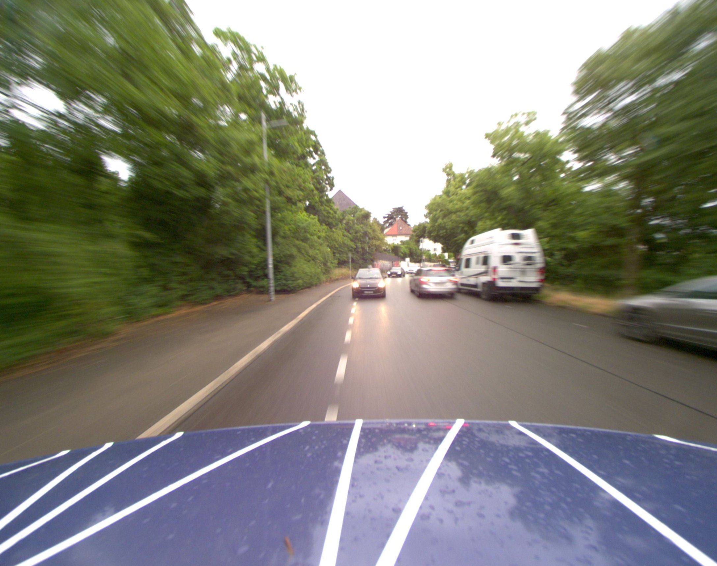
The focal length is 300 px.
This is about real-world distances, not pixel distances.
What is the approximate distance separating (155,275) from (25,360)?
17.4ft

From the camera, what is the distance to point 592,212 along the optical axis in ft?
41.0

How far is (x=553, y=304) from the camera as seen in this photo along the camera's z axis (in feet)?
38.2

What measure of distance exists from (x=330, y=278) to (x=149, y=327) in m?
18.4

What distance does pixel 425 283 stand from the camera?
41.2 ft

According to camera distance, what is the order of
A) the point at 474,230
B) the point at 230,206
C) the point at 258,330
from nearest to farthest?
the point at 258,330, the point at 230,206, the point at 474,230

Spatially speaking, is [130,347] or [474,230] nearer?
[130,347]

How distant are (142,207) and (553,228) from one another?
17.0 metres

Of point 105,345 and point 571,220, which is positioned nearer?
point 105,345

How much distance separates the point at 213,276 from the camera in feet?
43.0

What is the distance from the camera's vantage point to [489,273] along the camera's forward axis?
12449 mm

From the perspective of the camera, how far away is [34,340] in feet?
17.8

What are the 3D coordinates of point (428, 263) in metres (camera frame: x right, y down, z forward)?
(18.57, -5.25, 79.77)

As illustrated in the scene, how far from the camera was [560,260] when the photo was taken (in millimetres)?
23372

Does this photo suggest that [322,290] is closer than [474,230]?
Yes

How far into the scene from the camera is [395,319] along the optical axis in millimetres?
9283

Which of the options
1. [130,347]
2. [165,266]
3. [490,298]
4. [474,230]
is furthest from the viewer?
[474,230]

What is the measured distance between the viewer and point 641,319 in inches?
227

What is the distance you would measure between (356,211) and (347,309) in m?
32.5

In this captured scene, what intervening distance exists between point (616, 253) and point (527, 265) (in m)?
10.9

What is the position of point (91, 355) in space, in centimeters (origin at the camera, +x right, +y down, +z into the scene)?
(-529, 142, 603)

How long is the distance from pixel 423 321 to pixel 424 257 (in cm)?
6809

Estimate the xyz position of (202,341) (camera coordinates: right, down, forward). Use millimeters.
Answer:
(-3488, 1305, 6777)
